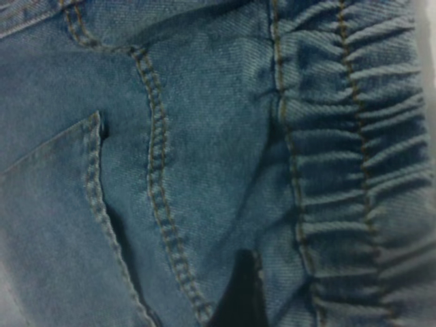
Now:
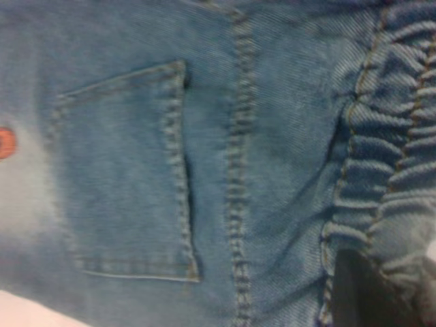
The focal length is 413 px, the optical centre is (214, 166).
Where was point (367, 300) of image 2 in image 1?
on the gripper
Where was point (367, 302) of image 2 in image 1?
on the gripper
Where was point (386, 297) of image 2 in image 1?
on the gripper
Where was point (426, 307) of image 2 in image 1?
on the gripper
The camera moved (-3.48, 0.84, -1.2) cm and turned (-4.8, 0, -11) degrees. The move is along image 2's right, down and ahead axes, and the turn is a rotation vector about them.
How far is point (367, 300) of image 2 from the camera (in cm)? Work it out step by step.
Match in image 1: it moves with the camera, so can't triangulate
Depth ≈ 9.6 cm
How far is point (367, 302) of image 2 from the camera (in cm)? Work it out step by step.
Match in image 1: it moves with the camera, so can't triangulate
Depth ≈ 9.5 cm
